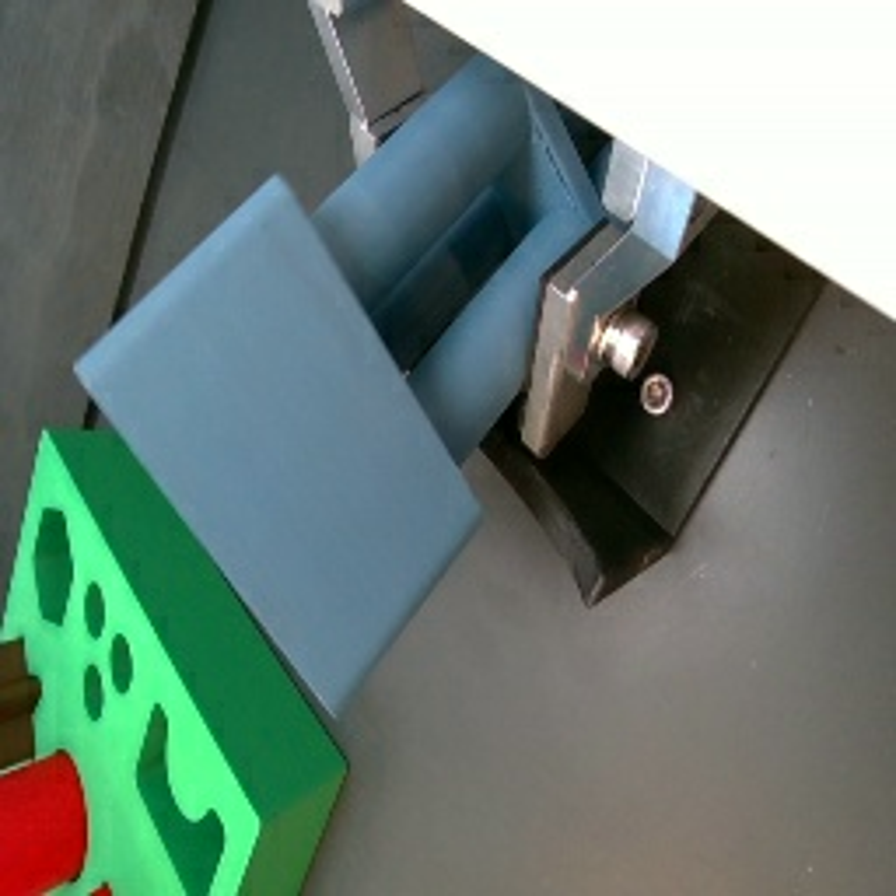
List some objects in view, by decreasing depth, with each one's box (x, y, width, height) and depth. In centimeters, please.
- red cylinder: [0, 752, 88, 144], 27.2 cm
- green block with holes: [4, 430, 342, 466], 22.6 cm

